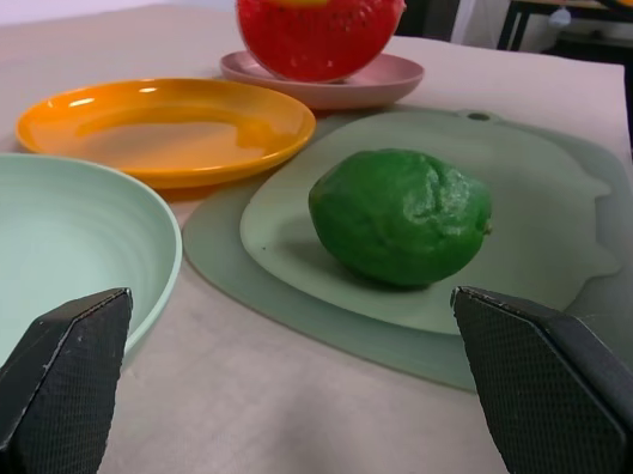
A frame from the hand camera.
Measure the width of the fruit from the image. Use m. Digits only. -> 0.06
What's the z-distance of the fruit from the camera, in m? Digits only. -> 0.16
